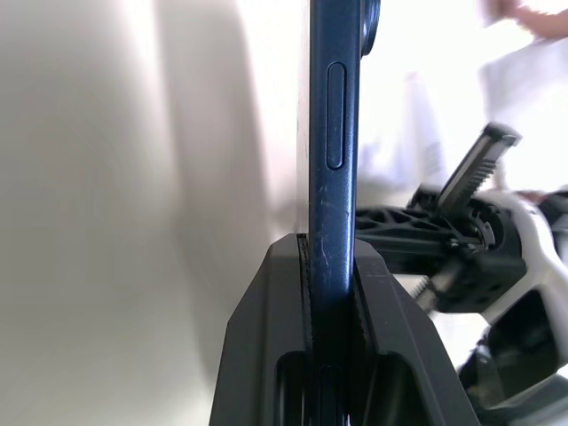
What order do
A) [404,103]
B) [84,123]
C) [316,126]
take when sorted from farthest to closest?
[404,103] > [84,123] > [316,126]

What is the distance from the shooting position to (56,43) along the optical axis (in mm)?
98

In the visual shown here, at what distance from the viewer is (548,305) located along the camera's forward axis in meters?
0.143

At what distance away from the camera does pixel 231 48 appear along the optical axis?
15.5cm

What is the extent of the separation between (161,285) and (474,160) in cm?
14.5

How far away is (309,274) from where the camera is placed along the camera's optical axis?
0.069m

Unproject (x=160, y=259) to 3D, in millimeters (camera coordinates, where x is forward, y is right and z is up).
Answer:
(116, -41, -14)

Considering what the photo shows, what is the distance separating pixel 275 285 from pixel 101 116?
7.9 centimetres

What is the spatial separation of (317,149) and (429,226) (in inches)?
4.62

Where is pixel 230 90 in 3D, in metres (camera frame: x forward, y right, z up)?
(0.152, -0.023, 0.055)

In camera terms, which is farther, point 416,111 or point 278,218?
point 416,111

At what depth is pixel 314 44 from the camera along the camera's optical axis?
0.067 m

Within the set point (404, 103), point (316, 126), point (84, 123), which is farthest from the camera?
point (404, 103)

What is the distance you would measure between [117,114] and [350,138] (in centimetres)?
8.0

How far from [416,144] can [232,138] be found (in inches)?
9.54

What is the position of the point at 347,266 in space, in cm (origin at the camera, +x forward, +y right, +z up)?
(6.8, 1.3, -1.0)

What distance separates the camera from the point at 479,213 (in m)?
0.171

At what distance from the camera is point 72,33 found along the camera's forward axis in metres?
0.102

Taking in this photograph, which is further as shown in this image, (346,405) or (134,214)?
(134,214)

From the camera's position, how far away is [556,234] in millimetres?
161

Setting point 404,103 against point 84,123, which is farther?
point 404,103

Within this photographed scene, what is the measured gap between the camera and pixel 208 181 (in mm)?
136

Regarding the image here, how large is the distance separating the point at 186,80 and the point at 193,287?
7.9cm
